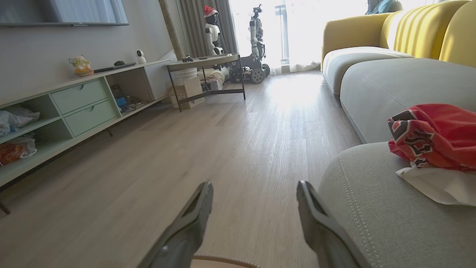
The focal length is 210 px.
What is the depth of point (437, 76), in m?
0.83
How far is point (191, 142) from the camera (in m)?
1.55
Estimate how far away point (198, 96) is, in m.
2.50
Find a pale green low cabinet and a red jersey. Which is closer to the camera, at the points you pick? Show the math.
Pale green low cabinet: at (65, 111), depth ≈ 136.7 cm
Red jersey: at (449, 138), depth ≈ 27.6 cm
Depths: 27.6 < 136.7
Answer: red jersey
